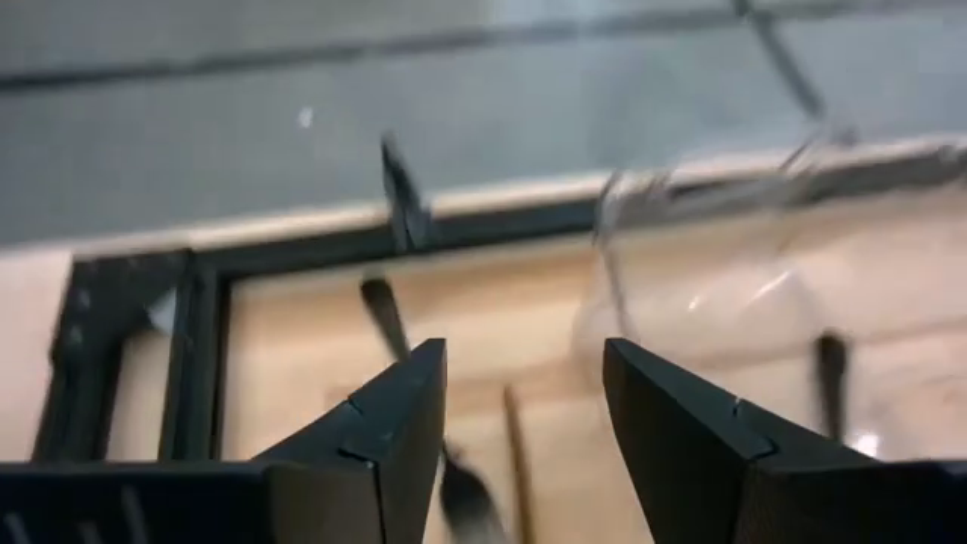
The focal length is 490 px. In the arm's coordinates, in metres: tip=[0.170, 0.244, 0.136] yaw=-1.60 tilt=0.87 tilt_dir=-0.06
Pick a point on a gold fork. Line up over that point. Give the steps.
Gold fork: pixel (517, 452)
Spot straight below the gripper: (499, 467)
Offset right in the image ≈ 0.009 m
Offset up in the image ≈ 0.007 m
Image right, in the arm's axes = (cos(yaw), sin(yaw)) = (cos(-1.60), sin(-1.60)) = (-0.029, -1.000)
Image up, in the arm's axes = (-sin(yaw), cos(yaw)) = (1.000, -0.029)
Move = offset right · image right + offset up · image up = 0.009 · (-0.029, -1.000) + 0.007 · (1.000, -0.029) = (0.007, -0.009) m
New position = tip + move = (0.170, 0.244) + (0.007, -0.009) = (0.177, 0.235) m
Length of the move = √(0.007² + (-0.009)²) = 0.011 m
Lined up before the move (within 0.02 m)? 0.011 < 0.02, so yes
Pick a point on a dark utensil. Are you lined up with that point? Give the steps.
Dark utensil: pixel (386, 309)
Spot straight below the gripper: (499, 467)
Offset right in the image ≈ -0.062 m
Offset up in the image ≈ 0.084 m
Image right, in the arm's axes = (cos(yaw), sin(yaw)) = (cos(-1.60), sin(-1.60)) = (-0.029, -1.000)
Image up, in the arm's axes = (-sin(yaw), cos(yaw)) = (1.000, -0.029)
Move = offset right · image right + offset up · image up = -0.062 · (-0.029, -1.000) + 0.084 · (1.000, -0.029) = (0.086, 0.060) m
New position = tip + move = (0.170, 0.244) + (0.086, 0.060) = (0.256, 0.304) m
Length of the move = √(0.086² + 0.060²) = 0.105 m
Lined up (within 0.02 m)? 0.105 ≥ 0.02, so no
